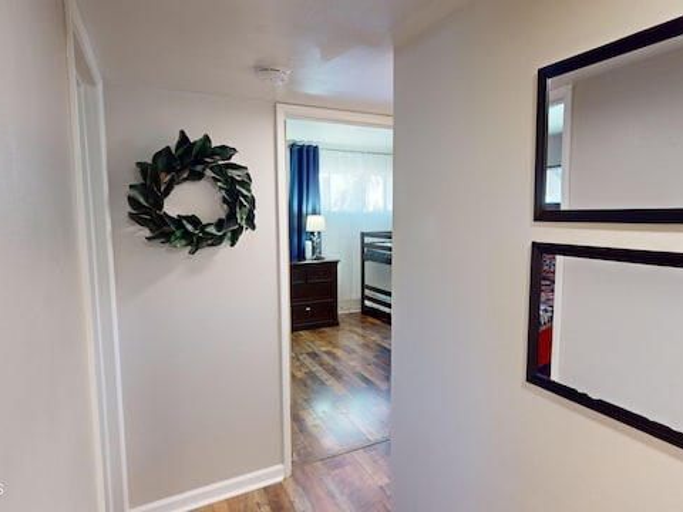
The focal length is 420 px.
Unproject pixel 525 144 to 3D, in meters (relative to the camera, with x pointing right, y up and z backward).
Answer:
(0.45, 0.27, -0.99)

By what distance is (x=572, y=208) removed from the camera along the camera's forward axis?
89 centimetres

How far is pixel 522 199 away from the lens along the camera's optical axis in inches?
39.9

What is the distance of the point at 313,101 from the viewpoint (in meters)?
2.30

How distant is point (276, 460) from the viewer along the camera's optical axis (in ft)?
8.29

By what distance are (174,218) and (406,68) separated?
1.32 meters

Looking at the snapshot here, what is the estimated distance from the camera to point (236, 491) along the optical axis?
2.43 metres

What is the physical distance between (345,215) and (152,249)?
4.02m

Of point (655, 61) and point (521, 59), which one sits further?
point (521, 59)

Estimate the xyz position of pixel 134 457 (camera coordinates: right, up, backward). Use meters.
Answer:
(-1.05, -1.03, -2.25)

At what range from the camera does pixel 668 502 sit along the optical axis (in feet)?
2.42

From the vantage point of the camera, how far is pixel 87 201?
1.95 metres

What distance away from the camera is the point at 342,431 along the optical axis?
2.99 metres

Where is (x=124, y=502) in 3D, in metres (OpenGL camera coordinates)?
(-1.08, -1.23, -2.20)

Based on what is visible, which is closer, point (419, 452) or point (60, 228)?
point (60, 228)

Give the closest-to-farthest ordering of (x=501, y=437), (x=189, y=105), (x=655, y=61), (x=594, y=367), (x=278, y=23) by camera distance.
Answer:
1. (x=655, y=61)
2. (x=594, y=367)
3. (x=501, y=437)
4. (x=278, y=23)
5. (x=189, y=105)

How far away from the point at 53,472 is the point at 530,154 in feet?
3.85

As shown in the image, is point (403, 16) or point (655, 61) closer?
point (655, 61)

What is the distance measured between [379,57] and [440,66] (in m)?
0.41

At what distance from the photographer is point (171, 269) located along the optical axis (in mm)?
2235

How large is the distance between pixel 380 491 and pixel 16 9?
2472 mm

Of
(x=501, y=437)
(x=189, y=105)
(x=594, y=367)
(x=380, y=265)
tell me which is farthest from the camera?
(x=380, y=265)

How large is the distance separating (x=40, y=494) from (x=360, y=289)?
18.2 ft
